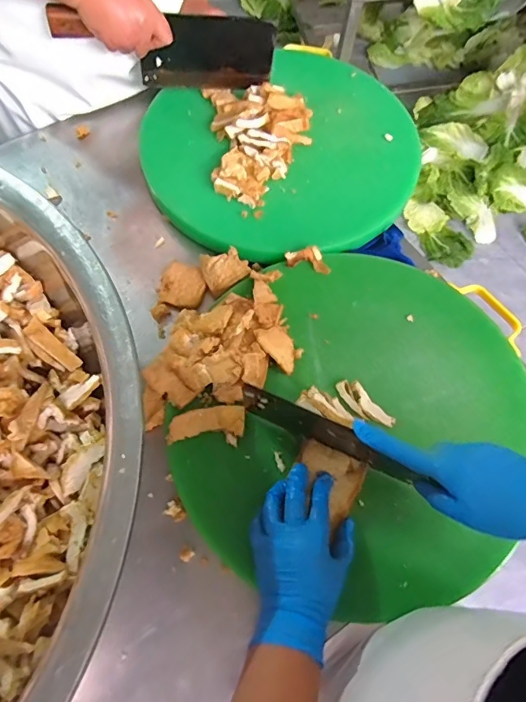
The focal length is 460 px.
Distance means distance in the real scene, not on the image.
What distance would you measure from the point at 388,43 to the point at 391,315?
7.103 feet

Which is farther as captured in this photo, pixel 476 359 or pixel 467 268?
pixel 467 268

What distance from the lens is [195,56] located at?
2.154 ft

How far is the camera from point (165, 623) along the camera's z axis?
450 mm

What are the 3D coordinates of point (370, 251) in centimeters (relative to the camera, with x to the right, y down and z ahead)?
(14.5, -13.5, 62.3)

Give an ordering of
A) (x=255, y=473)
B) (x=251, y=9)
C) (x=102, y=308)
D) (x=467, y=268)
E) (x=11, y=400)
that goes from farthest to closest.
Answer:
(x=251, y=9) → (x=467, y=268) → (x=255, y=473) → (x=11, y=400) → (x=102, y=308)

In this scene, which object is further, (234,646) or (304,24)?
(304,24)

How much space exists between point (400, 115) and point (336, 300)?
344 millimetres

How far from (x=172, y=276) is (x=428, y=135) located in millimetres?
1641

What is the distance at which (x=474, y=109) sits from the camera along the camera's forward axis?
1793 millimetres

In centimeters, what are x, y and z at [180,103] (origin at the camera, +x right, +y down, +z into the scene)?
(-12.8, -38.1, 70.9)

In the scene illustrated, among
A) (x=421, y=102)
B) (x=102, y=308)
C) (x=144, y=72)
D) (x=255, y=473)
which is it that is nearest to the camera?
(x=102, y=308)

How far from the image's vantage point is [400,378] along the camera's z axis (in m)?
0.536

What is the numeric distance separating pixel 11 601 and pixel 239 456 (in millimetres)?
234

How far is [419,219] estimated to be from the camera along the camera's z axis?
5.621ft

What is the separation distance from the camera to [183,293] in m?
0.596

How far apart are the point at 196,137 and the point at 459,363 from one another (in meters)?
0.480

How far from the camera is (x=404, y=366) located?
0.543m

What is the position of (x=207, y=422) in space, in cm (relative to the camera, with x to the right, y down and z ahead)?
(-6.0, 7.7, 49.8)

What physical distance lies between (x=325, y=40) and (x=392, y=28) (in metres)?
0.414

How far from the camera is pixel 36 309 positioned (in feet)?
1.591

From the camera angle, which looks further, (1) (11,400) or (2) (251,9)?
(2) (251,9)

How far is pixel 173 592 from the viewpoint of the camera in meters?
0.461
